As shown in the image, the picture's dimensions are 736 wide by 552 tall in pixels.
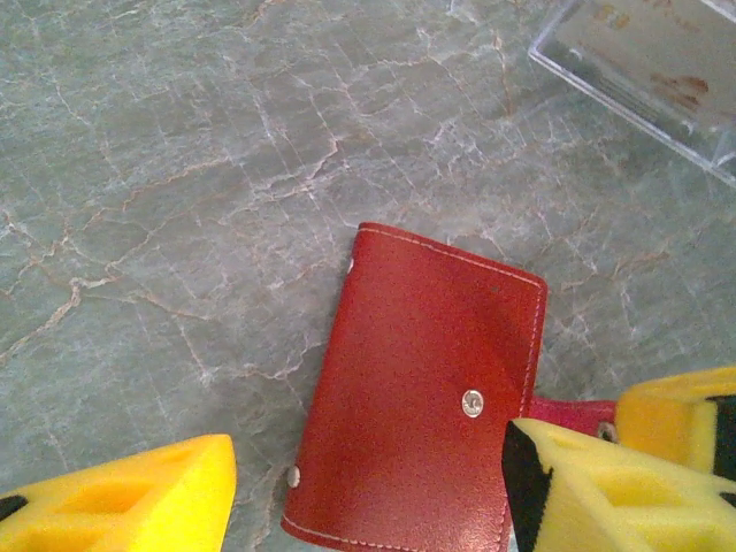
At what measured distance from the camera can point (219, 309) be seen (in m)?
0.161

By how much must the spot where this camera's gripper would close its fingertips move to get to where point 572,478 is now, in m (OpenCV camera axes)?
(0.030, -0.005, -0.027)

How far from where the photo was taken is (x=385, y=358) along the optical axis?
0.503 ft

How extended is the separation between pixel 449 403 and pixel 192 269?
0.102 metres

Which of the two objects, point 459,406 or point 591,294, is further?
point 591,294

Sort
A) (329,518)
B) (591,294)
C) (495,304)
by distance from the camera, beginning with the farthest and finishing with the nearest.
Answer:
(591,294) → (495,304) → (329,518)

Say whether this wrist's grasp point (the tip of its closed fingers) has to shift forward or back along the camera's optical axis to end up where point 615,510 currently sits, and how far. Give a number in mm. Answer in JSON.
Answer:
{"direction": "back", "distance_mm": 35}

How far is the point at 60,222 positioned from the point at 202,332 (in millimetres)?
63

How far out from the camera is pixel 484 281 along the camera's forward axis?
166 mm

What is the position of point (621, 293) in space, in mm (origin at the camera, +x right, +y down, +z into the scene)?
(109, 7, 189)

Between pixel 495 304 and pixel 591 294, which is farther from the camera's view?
pixel 591 294

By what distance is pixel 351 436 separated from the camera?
14.6 cm

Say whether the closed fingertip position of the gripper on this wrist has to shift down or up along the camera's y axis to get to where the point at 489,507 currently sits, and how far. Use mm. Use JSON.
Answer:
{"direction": "down", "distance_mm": 43}

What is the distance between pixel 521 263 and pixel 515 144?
0.170 feet

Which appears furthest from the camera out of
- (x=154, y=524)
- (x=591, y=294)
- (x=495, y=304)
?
(x=591, y=294)

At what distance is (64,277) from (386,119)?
13.3 cm

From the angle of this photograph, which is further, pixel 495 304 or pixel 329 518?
pixel 495 304

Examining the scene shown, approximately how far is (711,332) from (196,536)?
0.216 metres

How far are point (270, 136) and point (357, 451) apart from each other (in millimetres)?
119

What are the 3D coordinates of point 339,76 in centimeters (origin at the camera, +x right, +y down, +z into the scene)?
(-0.9, -8.1, 18.3)

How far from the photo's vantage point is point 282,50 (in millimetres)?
180

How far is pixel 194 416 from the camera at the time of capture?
0.154 metres

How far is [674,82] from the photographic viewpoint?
18.7cm

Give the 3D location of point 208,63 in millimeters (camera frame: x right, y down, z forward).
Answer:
(-60, -83, 174)

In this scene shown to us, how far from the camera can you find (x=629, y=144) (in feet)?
0.662

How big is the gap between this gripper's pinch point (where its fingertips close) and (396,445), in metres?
0.059

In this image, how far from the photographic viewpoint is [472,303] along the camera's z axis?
0.164 meters
